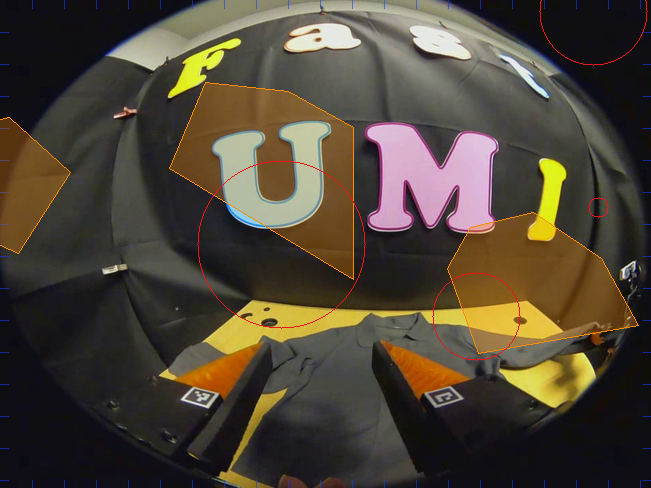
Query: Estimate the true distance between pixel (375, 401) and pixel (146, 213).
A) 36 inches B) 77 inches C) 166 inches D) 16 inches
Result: A
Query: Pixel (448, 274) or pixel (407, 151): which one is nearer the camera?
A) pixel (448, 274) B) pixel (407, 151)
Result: B
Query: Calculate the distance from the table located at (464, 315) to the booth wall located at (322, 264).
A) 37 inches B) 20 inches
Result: B
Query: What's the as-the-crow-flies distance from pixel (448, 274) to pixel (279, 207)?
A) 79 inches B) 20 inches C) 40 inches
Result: B
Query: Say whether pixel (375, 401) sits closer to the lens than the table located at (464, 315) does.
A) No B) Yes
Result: B
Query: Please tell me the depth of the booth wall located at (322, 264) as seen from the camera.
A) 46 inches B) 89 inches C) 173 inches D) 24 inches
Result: D
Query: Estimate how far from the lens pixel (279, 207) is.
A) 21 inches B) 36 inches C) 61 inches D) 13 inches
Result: A
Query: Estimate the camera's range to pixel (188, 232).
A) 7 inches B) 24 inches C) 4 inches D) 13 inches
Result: B
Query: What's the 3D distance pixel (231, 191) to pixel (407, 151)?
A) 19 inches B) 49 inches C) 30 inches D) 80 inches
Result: A
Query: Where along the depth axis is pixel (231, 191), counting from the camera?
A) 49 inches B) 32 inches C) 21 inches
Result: C
